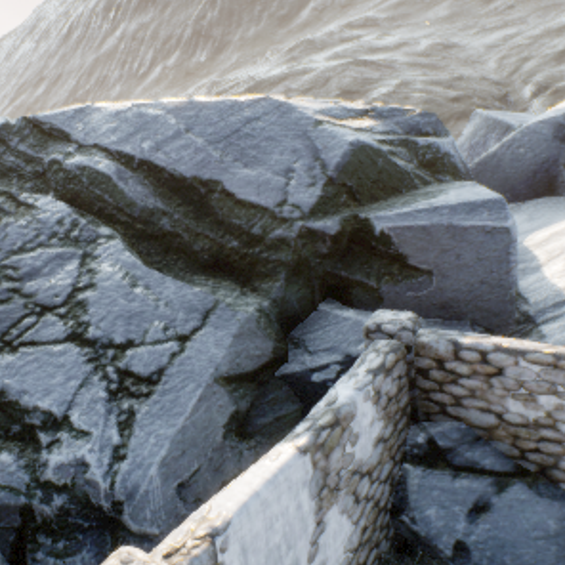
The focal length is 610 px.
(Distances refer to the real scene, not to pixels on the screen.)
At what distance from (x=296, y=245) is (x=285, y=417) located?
317 cm

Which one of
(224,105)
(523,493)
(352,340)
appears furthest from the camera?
(224,105)

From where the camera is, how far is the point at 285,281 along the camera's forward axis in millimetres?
11847

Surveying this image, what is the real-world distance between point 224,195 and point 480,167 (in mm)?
8625

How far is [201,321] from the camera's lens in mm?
10327

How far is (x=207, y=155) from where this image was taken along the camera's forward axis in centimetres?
1318

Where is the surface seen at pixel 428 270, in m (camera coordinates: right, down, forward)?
(2.53, -0.26, 11.95)

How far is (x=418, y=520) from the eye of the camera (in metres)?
9.63

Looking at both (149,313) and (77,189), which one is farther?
(77,189)

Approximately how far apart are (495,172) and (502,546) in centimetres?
1109

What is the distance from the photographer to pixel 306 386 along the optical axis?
11339mm

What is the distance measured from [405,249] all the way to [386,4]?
55050mm

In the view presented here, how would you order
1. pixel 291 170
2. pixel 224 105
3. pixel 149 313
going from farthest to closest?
pixel 224 105 → pixel 291 170 → pixel 149 313

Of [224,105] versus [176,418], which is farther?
[224,105]

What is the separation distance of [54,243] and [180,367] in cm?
416

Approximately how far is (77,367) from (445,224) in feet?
22.9

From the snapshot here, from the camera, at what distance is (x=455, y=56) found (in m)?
41.9

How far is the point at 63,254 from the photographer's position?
451 inches

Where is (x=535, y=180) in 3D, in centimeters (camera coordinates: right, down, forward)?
(633, -272, 1749)

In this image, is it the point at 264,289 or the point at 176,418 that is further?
the point at 264,289

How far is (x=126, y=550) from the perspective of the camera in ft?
18.5

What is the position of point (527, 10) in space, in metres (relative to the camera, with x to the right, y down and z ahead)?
(17.00, -19.66, 47.49)

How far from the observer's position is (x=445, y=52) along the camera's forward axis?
4307cm
